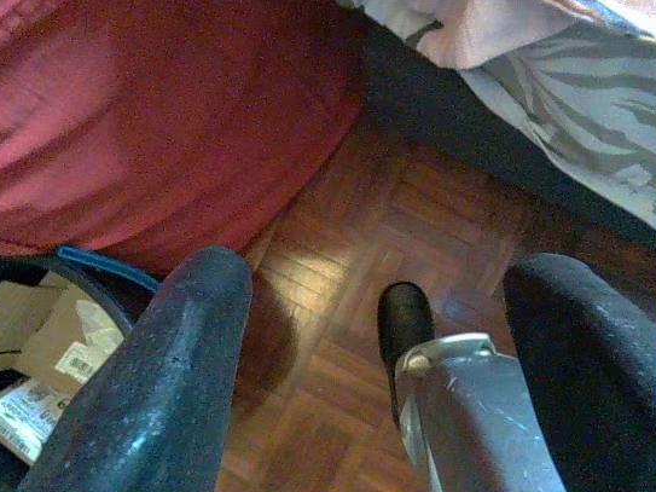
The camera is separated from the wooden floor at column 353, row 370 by 26 in.
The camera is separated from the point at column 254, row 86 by 17 in.
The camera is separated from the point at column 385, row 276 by 26 in.
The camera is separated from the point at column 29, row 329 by 20 in.
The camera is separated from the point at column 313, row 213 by 27 in.
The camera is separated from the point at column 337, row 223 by 26 in.
